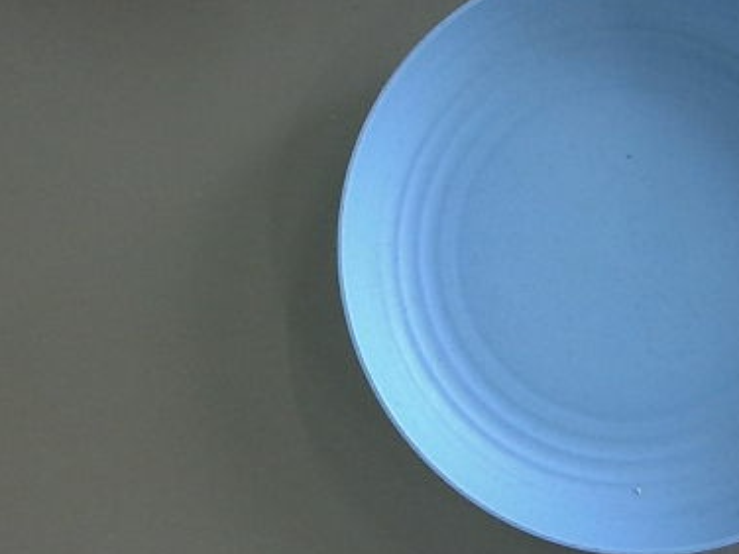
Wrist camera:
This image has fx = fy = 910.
Input: What distance separates point (348,380) from the camera? [inches]
Output: 14.4 inches
Input: Checking: how far is point (124,279) from my camera right now? [inches]
Output: 14.7 inches
Input: Tell me the distance between the camera and point (16,319). [inches]
Output: 14.8 inches
Input: Estimate how far from the lens point (291,488) is. [inches]
Output: 14.3 inches
